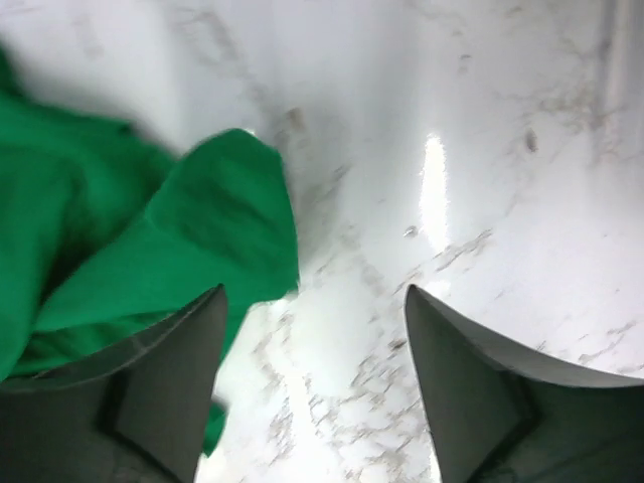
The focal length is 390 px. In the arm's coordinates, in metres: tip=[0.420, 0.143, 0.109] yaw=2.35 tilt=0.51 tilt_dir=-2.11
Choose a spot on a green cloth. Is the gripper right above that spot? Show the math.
Green cloth: pixel (119, 231)
Where the gripper would land: (338, 216)
Error right in the picture ≈ -0.135 m
Error up in the picture ≈ -0.009 m
Picture right, in the arm's axes = (cos(yaw), sin(yaw)) = (cos(2.35), sin(2.35)) = (-0.703, 0.711)
Picture up, in the arm's axes = (-sin(yaw), cos(yaw)) = (-0.711, -0.703)
Move = error right × picture right + error up × picture up = -0.135 × (-0.703, 0.711) + (-0.009) × (-0.711, -0.703) = (0.101, -0.090) m
Goal = tip + move = (0.420, 0.143) + (0.101, -0.090) = (0.521, 0.053) m
Length of the move = √(0.101² + (-0.090)²) = 0.135 m
Lined up (within 0.02 m)? 0.135 ≥ 0.02, so no
